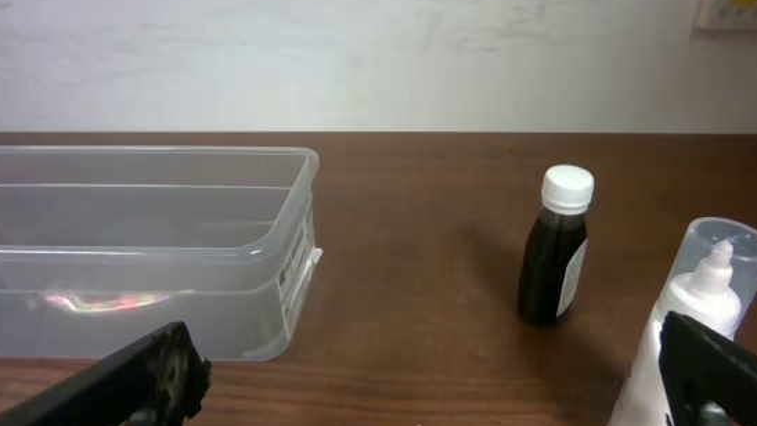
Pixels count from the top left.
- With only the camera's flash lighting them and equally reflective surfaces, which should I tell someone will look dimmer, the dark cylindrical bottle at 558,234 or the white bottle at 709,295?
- The dark cylindrical bottle.
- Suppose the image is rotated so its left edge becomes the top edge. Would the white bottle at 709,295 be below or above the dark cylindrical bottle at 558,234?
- Below.
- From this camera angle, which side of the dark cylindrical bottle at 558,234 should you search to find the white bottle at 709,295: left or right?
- Right.
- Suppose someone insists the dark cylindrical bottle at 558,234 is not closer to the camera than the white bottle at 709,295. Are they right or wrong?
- Right.
